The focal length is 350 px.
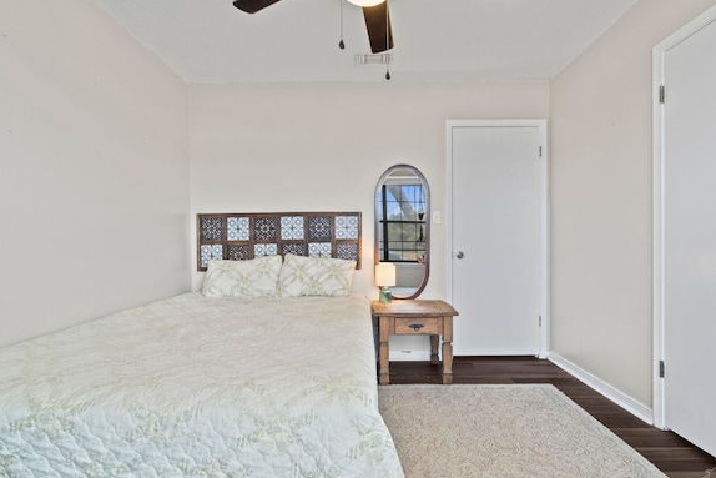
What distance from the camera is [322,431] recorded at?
105 cm

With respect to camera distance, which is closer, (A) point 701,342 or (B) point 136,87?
(A) point 701,342

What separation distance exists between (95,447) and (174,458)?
236 mm

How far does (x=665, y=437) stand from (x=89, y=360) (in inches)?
111

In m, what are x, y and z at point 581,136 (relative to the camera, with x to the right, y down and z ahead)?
(1.75, -0.80, 2.68)

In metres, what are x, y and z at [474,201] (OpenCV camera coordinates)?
(1.07, -0.34, 3.18)

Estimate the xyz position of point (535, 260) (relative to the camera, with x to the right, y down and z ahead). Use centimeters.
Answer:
(163, 19, 316)

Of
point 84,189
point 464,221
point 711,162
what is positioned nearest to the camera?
point 711,162

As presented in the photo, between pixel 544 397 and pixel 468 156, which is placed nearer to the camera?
pixel 544 397

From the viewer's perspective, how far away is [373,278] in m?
3.21

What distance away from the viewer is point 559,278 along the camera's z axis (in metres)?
3.01

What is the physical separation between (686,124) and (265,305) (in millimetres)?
2671

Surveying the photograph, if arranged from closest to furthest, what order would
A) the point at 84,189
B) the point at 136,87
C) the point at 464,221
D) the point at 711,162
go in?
the point at 711,162 < the point at 84,189 < the point at 136,87 < the point at 464,221

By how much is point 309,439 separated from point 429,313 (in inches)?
69.5

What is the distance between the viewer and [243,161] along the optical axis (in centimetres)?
328

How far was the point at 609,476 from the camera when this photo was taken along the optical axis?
1547mm

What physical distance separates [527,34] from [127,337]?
3.09 metres

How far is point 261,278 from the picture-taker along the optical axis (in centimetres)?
290

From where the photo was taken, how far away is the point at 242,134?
3.28 metres

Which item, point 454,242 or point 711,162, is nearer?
point 711,162

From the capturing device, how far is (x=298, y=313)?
220 centimetres

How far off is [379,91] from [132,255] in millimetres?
2385

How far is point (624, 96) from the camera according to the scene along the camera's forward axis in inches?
87.5
